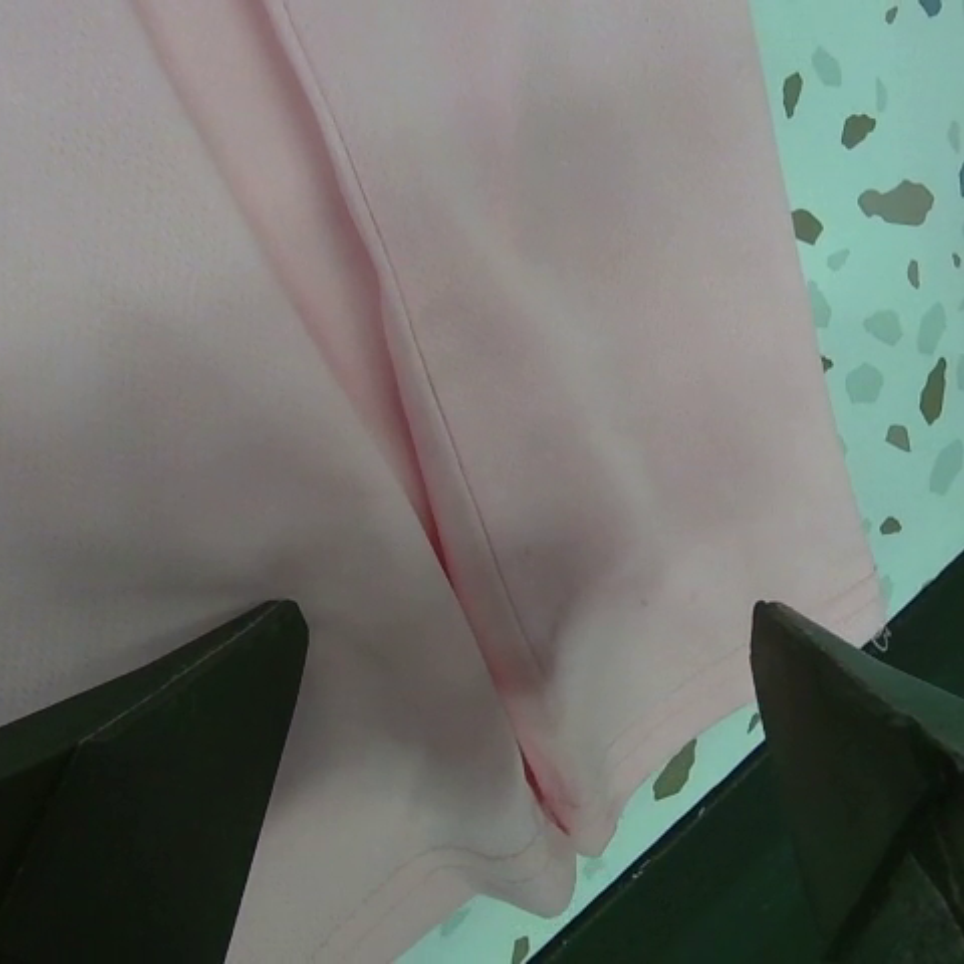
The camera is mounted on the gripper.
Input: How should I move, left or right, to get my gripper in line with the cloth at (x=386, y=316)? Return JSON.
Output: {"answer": "left"}
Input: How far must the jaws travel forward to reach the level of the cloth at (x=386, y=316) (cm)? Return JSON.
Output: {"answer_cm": 3.7}
